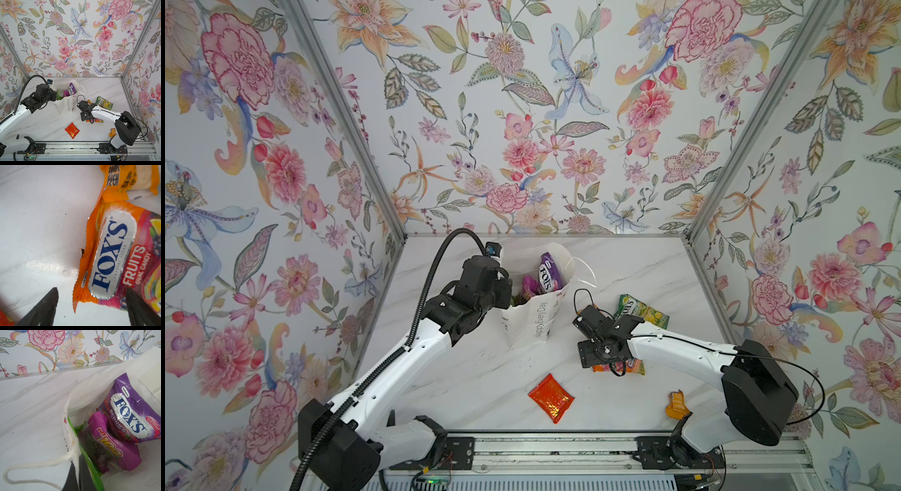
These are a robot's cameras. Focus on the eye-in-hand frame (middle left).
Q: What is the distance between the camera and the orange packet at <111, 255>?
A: Depth: 9.0 centimetres.
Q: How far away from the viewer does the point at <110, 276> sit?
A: Its depth is about 9.2 centimetres.
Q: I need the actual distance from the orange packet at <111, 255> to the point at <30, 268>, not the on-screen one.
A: About 11.1 centimetres apart.
